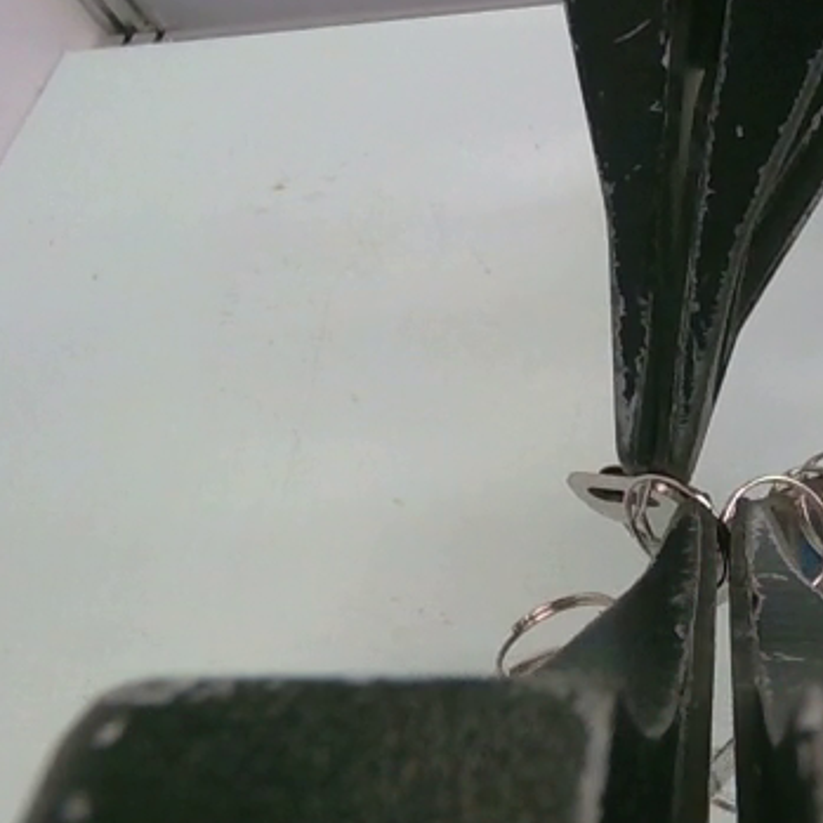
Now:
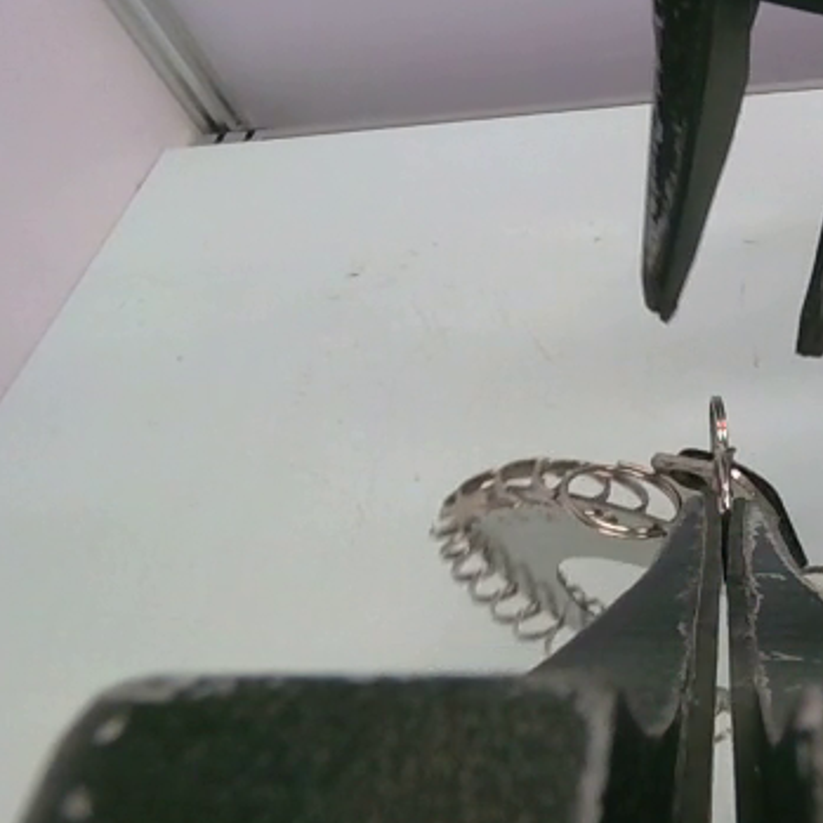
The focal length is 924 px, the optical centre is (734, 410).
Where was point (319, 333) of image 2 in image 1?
[246, 251]
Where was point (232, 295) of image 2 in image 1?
[149, 212]
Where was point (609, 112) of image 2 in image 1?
[542, 10]
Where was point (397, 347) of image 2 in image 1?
[329, 264]
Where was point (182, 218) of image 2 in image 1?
[90, 128]
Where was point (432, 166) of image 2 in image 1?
[360, 70]
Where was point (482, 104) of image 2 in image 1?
[412, 3]
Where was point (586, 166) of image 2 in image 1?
[524, 68]
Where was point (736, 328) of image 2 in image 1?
hidden
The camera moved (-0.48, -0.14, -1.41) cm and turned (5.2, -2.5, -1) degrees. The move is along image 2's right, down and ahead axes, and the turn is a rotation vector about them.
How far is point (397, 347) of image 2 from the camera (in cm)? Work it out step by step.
Same point in image 1: (329, 264)
Lens distortion: small
Corrected for the turn = (329, 264) rotated by (-5.2, 2.5, 1) degrees = (382, 344)
Parallax in x = 382 − 397 = -15 px
Pixels from centre = 382 − 734 = -352 px
Depth = (focal length × move right − pixels from centre × move ahead) ÷ parallax = (924 × (-0.48) − (-352) × (-1.41)) ÷ (-15) = (-443.52 − 496.32) ÷ (-15) = -939.84 ÷ (-15) = 62.7 cm
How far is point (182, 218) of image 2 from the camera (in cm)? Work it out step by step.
Same point in image 1: (90, 128)
Lens distortion: too large to triangulate
Depth by eye ≈ 74.1 cm
